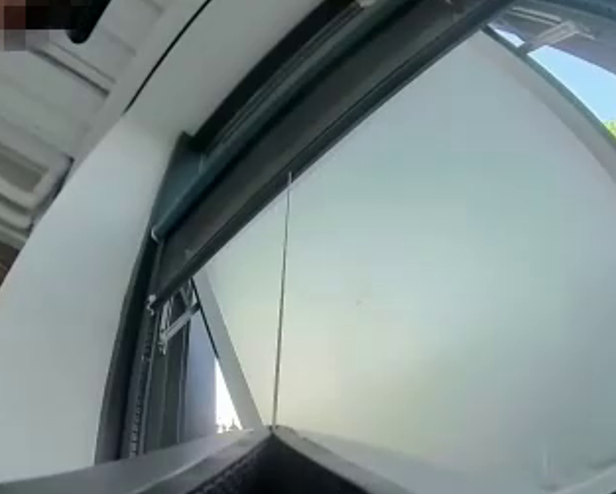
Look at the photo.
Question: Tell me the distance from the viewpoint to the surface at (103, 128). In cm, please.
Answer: 123cm

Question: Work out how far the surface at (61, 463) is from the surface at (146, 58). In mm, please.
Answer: 1438mm

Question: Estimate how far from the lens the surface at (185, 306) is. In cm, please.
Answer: 64cm

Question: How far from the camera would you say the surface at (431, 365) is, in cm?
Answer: 43cm

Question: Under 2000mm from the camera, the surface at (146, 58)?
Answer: yes

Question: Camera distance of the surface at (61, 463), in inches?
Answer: 12in

